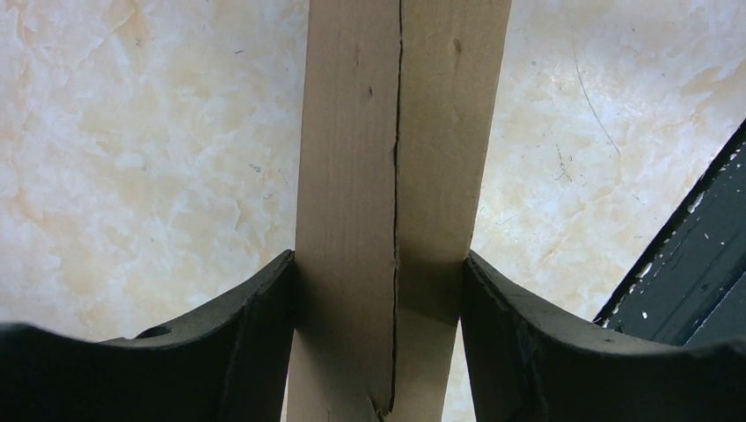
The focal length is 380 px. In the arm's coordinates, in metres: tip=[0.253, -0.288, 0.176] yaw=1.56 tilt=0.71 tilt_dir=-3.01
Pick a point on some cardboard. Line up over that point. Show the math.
Cardboard: at (379, 220)
Spot straight below the gripper: (379, 260)
Gap right in the picture ≈ 0.006 m
Gap up in the picture ≈ 0.024 m
Picture right, in the arm's axes = (cos(yaw), sin(yaw)) = (cos(1.56), sin(1.56)) = (0.011, 1.000)
Picture up, in the arm's axes = (-sin(yaw), cos(yaw)) = (-1.000, 0.011)
Move = gap right × picture right + gap up × picture up = 0.006 × (0.011, 1.000) + 0.024 × (-1.000, 0.011) = (-0.024, 0.006) m
Goal = tip + move = (0.253, -0.288) + (-0.024, 0.006) = (0.229, -0.282) m
Length of the move = √((-0.024)² + 0.006²) = 0.025 m
Lined up to begin with (within 0.02 m)? 0.025 ≥ 0.02, so no
